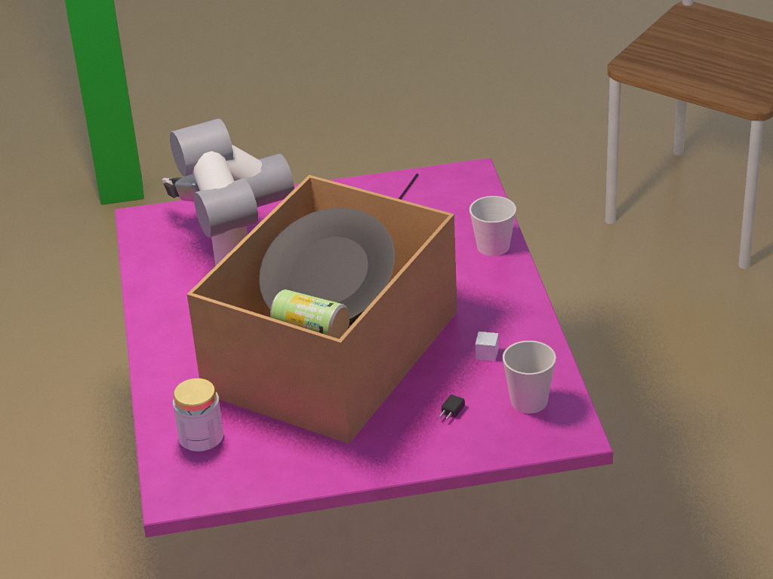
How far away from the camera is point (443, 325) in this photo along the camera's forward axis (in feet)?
10.479

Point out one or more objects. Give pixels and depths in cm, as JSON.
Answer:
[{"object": "cube", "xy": [487, 346], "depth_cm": 310.1}, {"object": "charger", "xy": [452, 406], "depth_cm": 299.8}]

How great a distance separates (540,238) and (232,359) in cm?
169.1

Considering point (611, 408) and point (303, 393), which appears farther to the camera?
point (611, 408)

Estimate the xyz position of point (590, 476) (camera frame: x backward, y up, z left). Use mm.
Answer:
(-3814, -407, -444)

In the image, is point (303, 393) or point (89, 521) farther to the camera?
point (89, 521)

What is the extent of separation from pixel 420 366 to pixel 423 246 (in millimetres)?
228

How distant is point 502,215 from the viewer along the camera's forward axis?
3386 mm

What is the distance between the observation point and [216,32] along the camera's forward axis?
5494mm

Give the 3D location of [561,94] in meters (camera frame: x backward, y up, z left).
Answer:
(-5.093, 0.566, -0.507)

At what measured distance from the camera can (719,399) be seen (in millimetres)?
3996

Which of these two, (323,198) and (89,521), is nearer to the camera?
(323,198)

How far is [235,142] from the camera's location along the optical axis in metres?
4.973

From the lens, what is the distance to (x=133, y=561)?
367.8 cm

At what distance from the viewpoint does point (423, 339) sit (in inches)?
123.25

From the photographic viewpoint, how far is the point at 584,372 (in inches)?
161.16

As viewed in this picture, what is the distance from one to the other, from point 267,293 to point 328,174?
70.37 inches

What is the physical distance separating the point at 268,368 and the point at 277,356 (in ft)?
0.127
